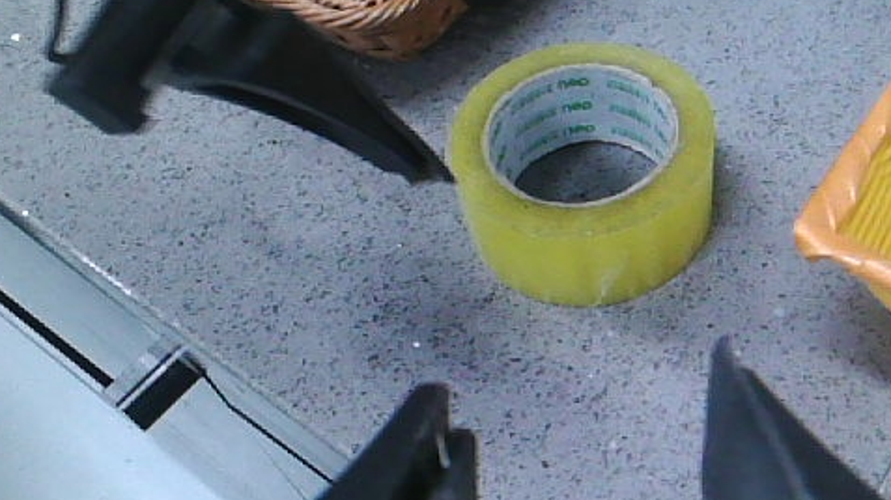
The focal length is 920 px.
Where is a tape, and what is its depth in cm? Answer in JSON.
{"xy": [606, 250], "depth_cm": 35.3}
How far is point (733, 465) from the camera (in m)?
0.096
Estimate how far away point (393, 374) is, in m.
0.370
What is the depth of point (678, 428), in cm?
34.2
